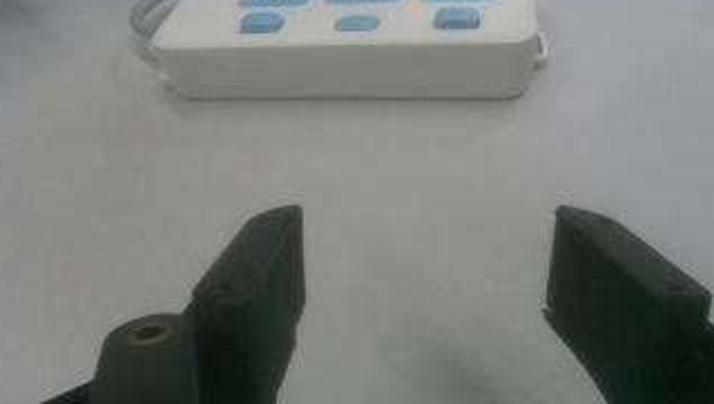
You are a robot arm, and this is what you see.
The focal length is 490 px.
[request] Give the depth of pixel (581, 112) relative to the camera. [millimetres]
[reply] 197 mm.
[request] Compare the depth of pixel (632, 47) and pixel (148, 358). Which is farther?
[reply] Pixel (632, 47).
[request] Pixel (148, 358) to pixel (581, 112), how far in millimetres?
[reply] 189 mm.
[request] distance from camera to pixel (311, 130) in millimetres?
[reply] 210 mm.
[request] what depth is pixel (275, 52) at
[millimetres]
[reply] 206 mm.
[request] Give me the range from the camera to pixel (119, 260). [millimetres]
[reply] 177 mm.
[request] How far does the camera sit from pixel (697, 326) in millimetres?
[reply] 66 mm.
